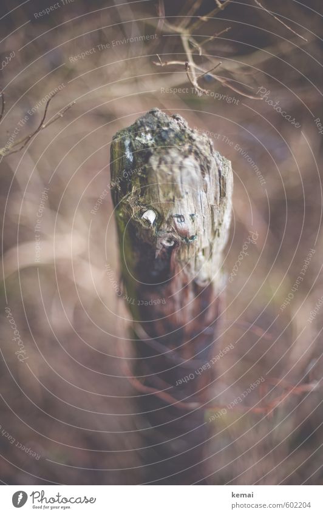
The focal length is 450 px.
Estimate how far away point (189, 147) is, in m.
0.414
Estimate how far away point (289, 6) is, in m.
0.641
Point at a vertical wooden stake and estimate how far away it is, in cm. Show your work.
Position in the image: (172, 278)
Opposite edges: (166, 114), (178, 481)
Span in the image = sqrt((178 - 166)^2 + (481 - 114)^2) = 367 px
Actual span: about 36.0 cm
Distance = focal length * actual span / span in the image = 450 * 36.0 / 367 = 44.1 cm
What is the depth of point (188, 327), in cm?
47.4
